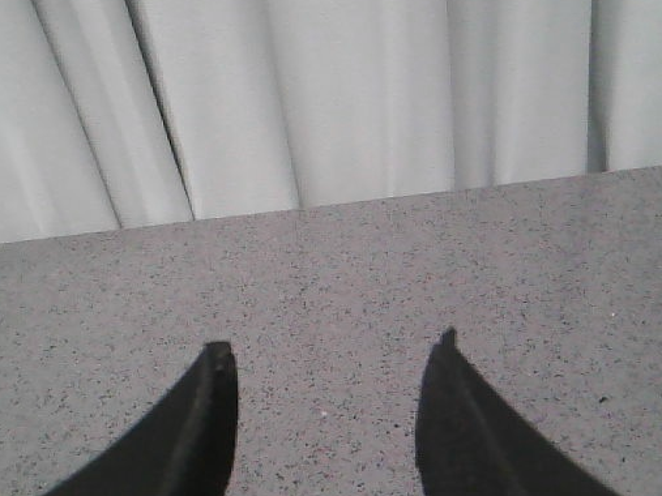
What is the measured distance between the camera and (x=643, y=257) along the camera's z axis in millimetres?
538

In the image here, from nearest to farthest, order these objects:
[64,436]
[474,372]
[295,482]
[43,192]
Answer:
[474,372], [295,482], [64,436], [43,192]

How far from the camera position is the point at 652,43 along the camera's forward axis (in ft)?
1.888

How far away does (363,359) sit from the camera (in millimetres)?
473

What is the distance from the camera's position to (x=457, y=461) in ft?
0.300

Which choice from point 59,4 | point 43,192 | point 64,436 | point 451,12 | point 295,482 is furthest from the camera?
point 43,192

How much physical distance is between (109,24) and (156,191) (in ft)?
0.530

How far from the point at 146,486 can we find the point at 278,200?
0.570 metres

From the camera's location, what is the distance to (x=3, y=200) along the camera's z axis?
615 millimetres

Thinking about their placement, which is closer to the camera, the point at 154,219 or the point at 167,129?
the point at 167,129

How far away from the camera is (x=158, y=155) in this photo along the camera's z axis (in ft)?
1.931

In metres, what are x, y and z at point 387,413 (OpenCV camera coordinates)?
(0.037, 0.108, 0.433)

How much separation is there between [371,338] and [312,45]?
27.3 cm

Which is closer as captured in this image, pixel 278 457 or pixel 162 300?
pixel 278 457

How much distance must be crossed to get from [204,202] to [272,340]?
0.190 m

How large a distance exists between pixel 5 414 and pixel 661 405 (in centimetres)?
43.7

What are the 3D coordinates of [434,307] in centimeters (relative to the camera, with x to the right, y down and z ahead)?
(8.1, 4.6, 51.0)

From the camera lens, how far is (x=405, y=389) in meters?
0.448

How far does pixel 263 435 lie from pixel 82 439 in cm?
12.0

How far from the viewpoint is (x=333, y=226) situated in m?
0.611

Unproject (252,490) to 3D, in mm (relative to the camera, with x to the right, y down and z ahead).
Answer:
(-47, 144, 397)

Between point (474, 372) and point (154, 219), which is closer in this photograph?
point (474, 372)

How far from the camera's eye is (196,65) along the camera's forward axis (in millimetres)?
541
